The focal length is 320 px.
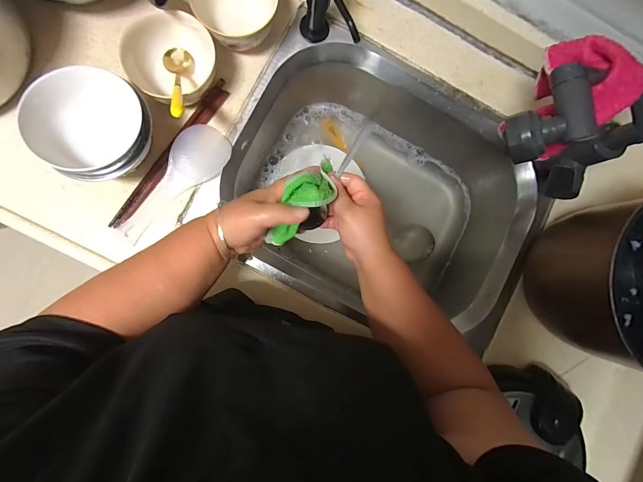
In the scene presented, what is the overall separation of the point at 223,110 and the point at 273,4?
0.153m

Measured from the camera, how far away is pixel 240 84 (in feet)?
1.564

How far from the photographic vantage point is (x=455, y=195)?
67.7cm

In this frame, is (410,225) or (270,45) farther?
(410,225)

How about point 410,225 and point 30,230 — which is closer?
point 30,230

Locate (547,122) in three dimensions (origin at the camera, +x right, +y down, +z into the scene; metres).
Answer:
(0.209, -0.109, 0.300)

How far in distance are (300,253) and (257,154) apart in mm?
205

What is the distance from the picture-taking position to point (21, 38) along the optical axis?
41.1 centimetres

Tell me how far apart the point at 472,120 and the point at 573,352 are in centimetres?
40.4

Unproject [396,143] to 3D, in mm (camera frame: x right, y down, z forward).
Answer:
(156, -203, 670)

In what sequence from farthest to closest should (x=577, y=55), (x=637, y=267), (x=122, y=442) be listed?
(x=637, y=267)
(x=577, y=55)
(x=122, y=442)

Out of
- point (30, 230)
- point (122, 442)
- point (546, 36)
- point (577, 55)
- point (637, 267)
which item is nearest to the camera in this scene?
point (122, 442)

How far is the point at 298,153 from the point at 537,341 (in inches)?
20.72

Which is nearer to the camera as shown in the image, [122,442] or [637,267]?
[122,442]

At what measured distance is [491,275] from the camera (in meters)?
0.528

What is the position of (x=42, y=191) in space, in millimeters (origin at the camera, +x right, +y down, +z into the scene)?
(-734, -129, 827)

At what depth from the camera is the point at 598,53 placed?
321 millimetres

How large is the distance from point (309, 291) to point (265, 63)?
0.352m

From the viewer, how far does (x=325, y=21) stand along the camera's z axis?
1.578ft

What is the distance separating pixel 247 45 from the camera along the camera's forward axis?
44.5 cm

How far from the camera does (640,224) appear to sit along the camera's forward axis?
51.5cm

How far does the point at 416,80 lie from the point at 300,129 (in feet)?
0.764

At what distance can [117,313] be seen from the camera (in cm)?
27.9
